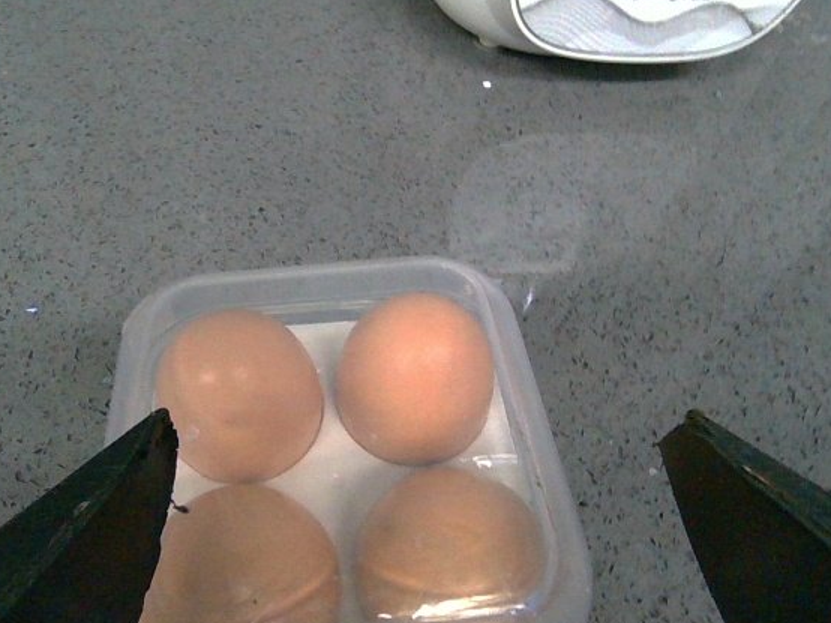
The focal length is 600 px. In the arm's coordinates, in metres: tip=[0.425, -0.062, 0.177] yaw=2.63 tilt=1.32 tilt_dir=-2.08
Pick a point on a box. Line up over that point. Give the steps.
Box: at (339, 484)
Where the gripper would land: (406, 509)
Offset right in the picture ~ -0.013 m
Offset up in the picture ~ 0.015 m
Picture right, in the arm's axes = (cos(yaw), sin(yaw)) = (cos(2.63), sin(2.63)) = (-0.872, 0.490)
Picture up, in the arm's axes = (-sin(yaw), cos(yaw)) = (-0.490, -0.872)
Move = offset right * picture right + offset up * picture up = -0.013 * (-0.872, 0.490) + 0.015 * (-0.490, -0.872) = (0.004, -0.019) m
Target = tip + move = (0.425, -0.062) + (0.004, -0.019) = (0.429, -0.081) m
Length of the move = sqrt(0.004**2 + (-0.019)**2) = 0.019 m
Lined up already (within 0.02 m)? 0.019 < 0.02, so yes
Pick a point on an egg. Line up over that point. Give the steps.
Egg: at (239, 386)
Where the gripper would land: (406, 509)
Offset right in the picture ~ -0.037 m
Offset up in the picture ~ 0.024 m
Picture right, in the arm's axes = (cos(yaw), sin(yaw)) = (cos(2.63), sin(2.63)) = (-0.872, 0.490)
Picture up, in the arm's axes = (-sin(yaw), cos(yaw)) = (-0.490, -0.872)
Move = offset right * picture right + offset up * picture up = -0.037 * (-0.872, 0.490) + 0.024 * (-0.490, -0.872) = (0.021, -0.039) m
Target = tip + move = (0.425, -0.062) + (0.021, -0.039) = (0.446, -0.101) m
Length of the move = sqrt(0.021**2 + (-0.039)**2) = 0.044 m
Lined up already (within 0.02 m)? 0.044 >= 0.02, so no
